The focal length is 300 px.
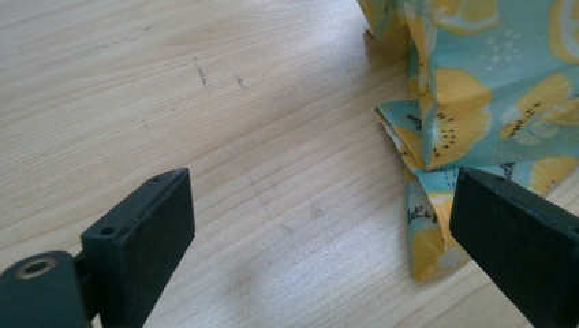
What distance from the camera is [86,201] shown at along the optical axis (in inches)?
6.16

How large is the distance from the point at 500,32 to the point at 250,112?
12.5 cm

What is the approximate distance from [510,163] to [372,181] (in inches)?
2.48

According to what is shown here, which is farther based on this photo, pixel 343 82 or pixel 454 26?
pixel 343 82

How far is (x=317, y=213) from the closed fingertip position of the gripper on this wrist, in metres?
0.035

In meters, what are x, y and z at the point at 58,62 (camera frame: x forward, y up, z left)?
(0.219, 0.076, 0.172)

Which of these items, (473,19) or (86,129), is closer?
(473,19)

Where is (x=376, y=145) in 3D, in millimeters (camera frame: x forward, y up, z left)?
(161, 10, -47)

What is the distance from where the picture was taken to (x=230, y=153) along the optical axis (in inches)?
6.51

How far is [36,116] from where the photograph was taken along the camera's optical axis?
0.192 meters

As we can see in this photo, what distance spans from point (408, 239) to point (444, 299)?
27 mm

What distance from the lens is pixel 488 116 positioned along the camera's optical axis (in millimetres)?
126

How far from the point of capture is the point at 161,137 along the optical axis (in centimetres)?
17.5

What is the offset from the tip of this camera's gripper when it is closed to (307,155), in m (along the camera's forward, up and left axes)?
(0.047, 0.012, 0.000)

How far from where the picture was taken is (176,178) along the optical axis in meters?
0.085

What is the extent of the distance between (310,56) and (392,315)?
0.159 metres

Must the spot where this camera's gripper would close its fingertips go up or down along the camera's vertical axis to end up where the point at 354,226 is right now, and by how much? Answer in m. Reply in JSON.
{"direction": "down", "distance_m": 0.022}

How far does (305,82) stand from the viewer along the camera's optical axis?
0.188m

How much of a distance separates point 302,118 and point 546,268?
131mm

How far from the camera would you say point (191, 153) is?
16.7cm

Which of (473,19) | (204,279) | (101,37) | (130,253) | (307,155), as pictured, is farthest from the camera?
(101,37)

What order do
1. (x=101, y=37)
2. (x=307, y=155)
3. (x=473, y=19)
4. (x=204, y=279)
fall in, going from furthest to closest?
(x=101, y=37) > (x=307, y=155) > (x=204, y=279) > (x=473, y=19)

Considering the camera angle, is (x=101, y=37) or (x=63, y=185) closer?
(x=63, y=185)

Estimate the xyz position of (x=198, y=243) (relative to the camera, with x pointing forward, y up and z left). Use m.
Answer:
(0.140, -0.038, 0.043)

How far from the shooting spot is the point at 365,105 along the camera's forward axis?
0.175m

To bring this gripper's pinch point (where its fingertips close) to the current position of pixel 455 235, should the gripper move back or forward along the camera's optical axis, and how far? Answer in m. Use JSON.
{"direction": "back", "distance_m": 0.023}

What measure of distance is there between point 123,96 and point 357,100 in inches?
5.95
